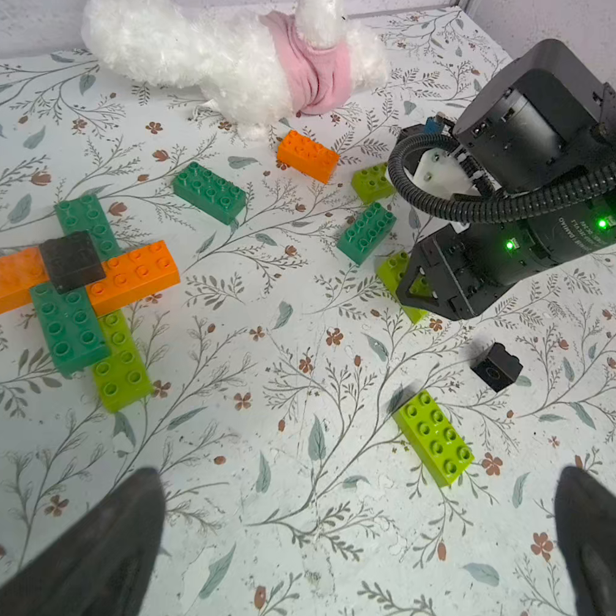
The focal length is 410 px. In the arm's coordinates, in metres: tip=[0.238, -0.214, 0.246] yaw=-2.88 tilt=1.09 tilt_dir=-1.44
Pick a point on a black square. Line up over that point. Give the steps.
Black square: at (496, 367)
Spot straight below the gripper: (282, 535)
Error right in the picture ≈ 0.179 m
Error up in the picture ≈ 0.122 m
Picture right, in the arm's axes = (cos(yaw), sin(yaw)) = (cos(-2.88), sin(-2.88)) = (-0.966, -0.259)
Picture up, in the arm's axes = (-sin(yaw), cos(yaw)) = (0.259, -0.966)
Move = error right * picture right + error up * picture up = 0.179 * (-0.966, -0.259) + 0.122 * (0.259, -0.966) = (-0.141, -0.164) m
Goal = tip + move = (0.238, -0.214) + (-0.141, -0.164) = (0.097, -0.378) m
Length of the move = sqrt((-0.141)^2 + (-0.164)^2) = 0.216 m
Already lined up (within 0.02 m)? 0.216 >= 0.02, so no
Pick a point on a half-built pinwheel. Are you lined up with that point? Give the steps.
Half-built pinwheel: at (71, 286)
Spot straight below the gripper: (282, 535)
Error right in the picture ≈ -0.172 m
Error up in the picture ≈ 0.141 m
Picture right, in the arm's axes = (cos(yaw), sin(yaw)) = (cos(-2.88), sin(-2.88)) = (-0.966, -0.259)
Picture up, in the arm's axes = (-sin(yaw), cos(yaw)) = (0.259, -0.966)
Move = error right * picture right + error up * picture up = -0.172 * (-0.966, -0.259) + 0.141 * (0.259, -0.966) = (0.203, -0.092) m
Goal = tip + move = (0.238, -0.214) + (0.203, -0.092) = (0.441, -0.306) m
Length of the move = sqrt(0.203^2 + (-0.092)^2) = 0.223 m
Lined up (within 0.02 m)? 0.223 >= 0.02, so no
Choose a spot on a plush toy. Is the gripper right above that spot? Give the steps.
Plush toy: at (227, 57)
Spot straight below the gripper: (282, 535)
Error right in the picture ≈ -0.101 m
Error up in the picture ≈ 0.355 m
Picture right, in the arm's axes = (cos(yaw), sin(yaw)) = (cos(-2.88), sin(-2.88)) = (-0.966, -0.259)
Picture up, in the arm's axes = (-sin(yaw), cos(yaw)) = (0.259, -0.966)
Move = error right * picture right + error up * picture up = -0.101 * (-0.966, -0.259) + 0.355 * (0.259, -0.966) = (0.190, -0.317) m
Goal = tip + move = (0.238, -0.214) + (0.190, -0.317) = (0.428, -0.531) m
Length of the move = sqrt(0.190^2 + (-0.317)^2) = 0.370 m
Lined up (within 0.02 m)? 0.370 >= 0.02, so no
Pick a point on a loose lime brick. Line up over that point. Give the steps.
Loose lime brick: at (432, 438)
Spot straight below the gripper: (282, 535)
Error right in the picture ≈ 0.112 m
Error up in the picture ≈ 0.062 m
Picture right, in the arm's axes = (cos(yaw), sin(yaw)) = (cos(-2.88), sin(-2.88)) = (-0.966, -0.259)
Picture up, in the arm's axes = (-sin(yaw), cos(yaw)) = (0.259, -0.966)
Move = error right * picture right + error up * picture up = 0.112 * (-0.966, -0.259) + 0.062 * (0.259, -0.966) = (-0.092, -0.089) m
Goal = tip + move = (0.238, -0.214) + (-0.092, -0.089) = (0.146, -0.303) m
Length of the move = sqrt((-0.092)^2 + (-0.089)^2) = 0.128 m
Already lined up (within 0.02 m)? 0.128 >= 0.02, so no
